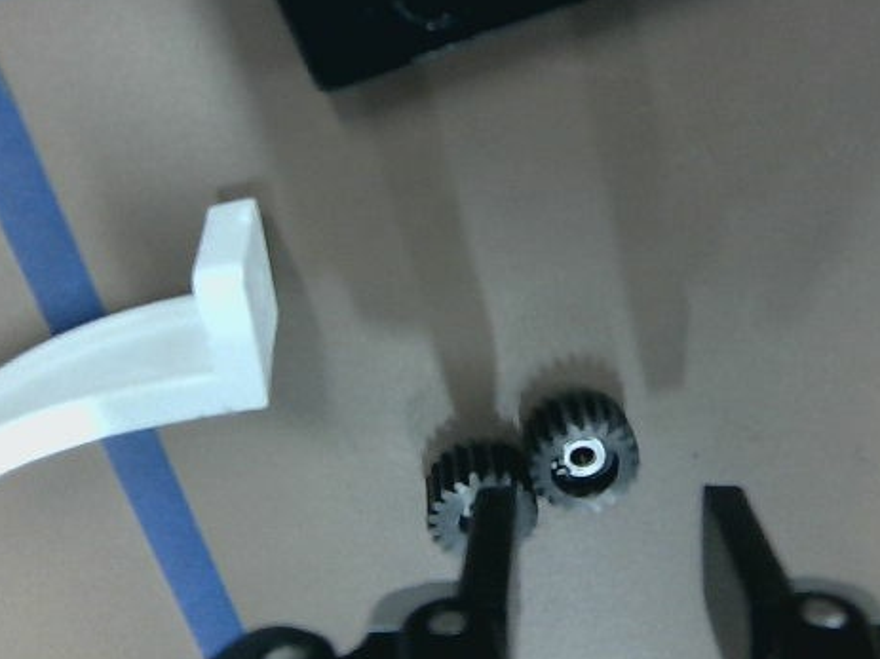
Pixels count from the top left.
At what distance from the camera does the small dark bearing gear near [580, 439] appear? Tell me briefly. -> 168 mm or so.
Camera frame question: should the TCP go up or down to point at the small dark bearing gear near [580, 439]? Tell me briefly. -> In the picture, up.
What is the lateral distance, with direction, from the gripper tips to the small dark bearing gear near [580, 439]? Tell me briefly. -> Close to 5 mm left.
